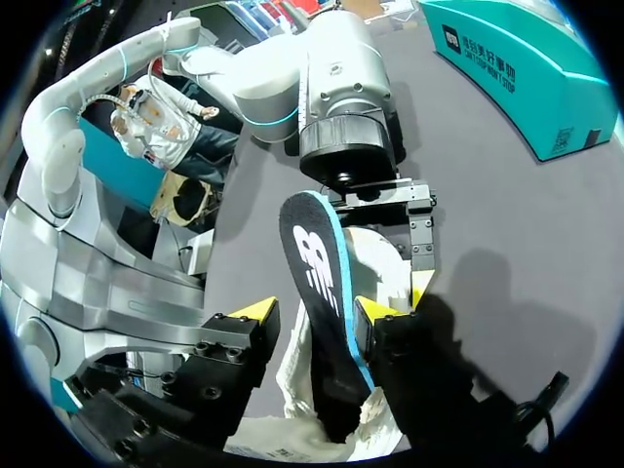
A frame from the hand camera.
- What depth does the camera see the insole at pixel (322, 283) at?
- approx. 125 mm
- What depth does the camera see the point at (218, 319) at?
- approx. 81 mm
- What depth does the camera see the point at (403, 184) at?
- approx. 161 mm
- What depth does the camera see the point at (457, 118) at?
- approx. 226 mm
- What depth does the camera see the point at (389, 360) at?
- approx. 60 mm
